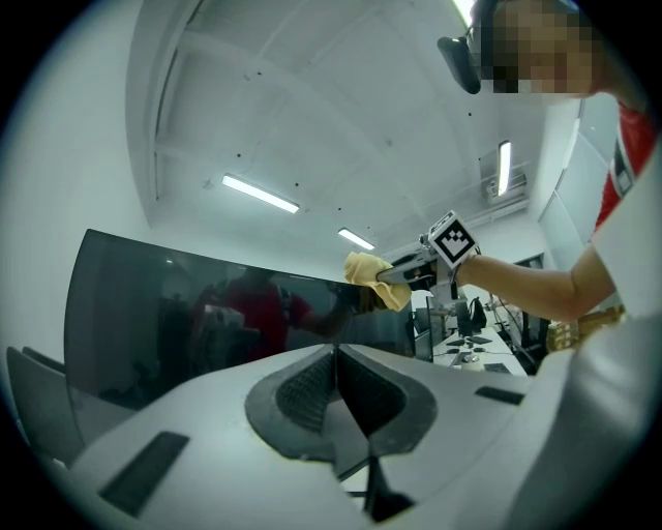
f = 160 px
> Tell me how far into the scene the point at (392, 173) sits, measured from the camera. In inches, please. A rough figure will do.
98
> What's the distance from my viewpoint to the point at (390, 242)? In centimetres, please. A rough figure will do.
440
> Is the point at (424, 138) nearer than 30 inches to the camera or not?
No
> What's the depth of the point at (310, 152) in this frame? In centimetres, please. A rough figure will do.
213
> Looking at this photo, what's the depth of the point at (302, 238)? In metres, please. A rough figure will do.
4.17
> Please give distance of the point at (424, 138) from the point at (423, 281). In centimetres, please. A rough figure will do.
282
